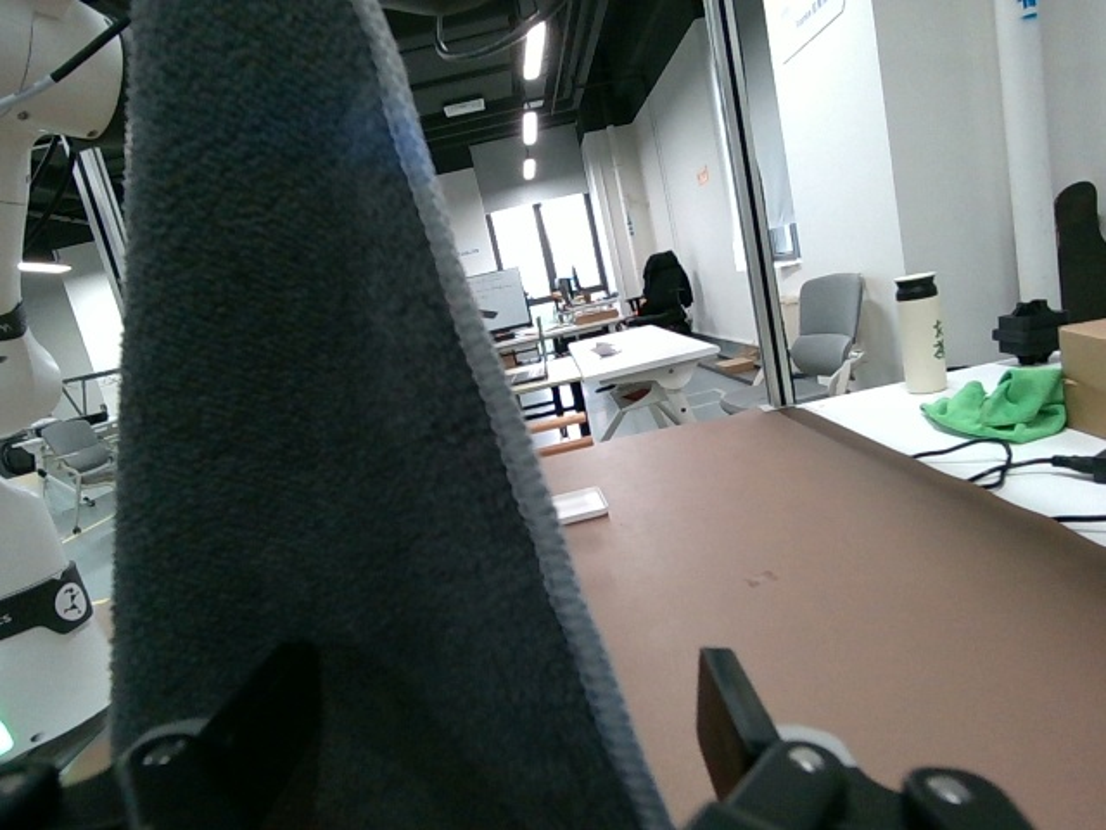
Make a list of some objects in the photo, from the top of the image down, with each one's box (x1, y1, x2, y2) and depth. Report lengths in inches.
white bottle: [895, 271, 947, 394], 44.9 in
white desk: [804, 361, 1106, 545], 43.0 in
green cloth: [921, 367, 1066, 443], 34.1 in
small white tray: [553, 488, 608, 526], 37.4 in

